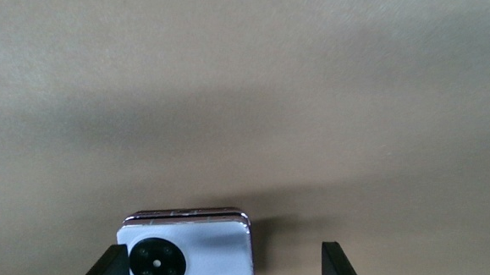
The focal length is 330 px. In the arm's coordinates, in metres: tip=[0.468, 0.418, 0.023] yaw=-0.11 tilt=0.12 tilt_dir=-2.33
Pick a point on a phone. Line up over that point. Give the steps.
Phone: pixel (190, 272)
Going straight down, the gripper lands at: (227, 241)
Offset right in the image ≈ -0.021 m
Offset up in the image ≈ -0.018 m
Image right, in the arm's axes = (cos(yaw), sin(yaw)) = (cos(-0.11), sin(-0.11)) = (0.994, -0.110)
Image up, in the arm's axes = (-sin(yaw), cos(yaw)) = (0.110, 0.994)
Move = offset right × image right + offset up × image up = -0.021 × (0.994, -0.110) + (-0.018) × (0.110, 0.994) = (-0.023, -0.016) m
Target = tip + move = (0.468, 0.418) + (-0.023, -0.016) = (0.445, 0.402) m
Distance to move = √((-0.023)² + (-0.016)²) = 0.028 m
Already lined up (within 0.02 m)? 0.028 ≥ 0.02, so no
